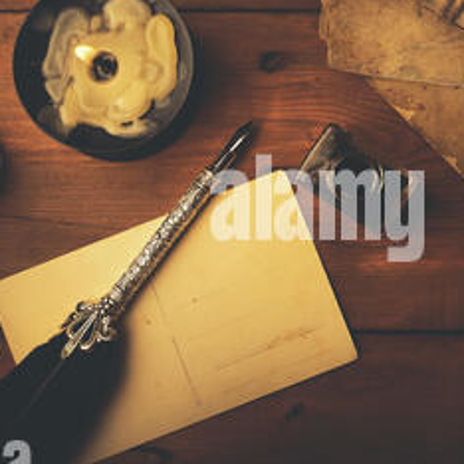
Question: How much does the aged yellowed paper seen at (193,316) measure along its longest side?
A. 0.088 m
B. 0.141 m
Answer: B

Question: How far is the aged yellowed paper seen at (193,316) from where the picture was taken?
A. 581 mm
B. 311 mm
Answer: B

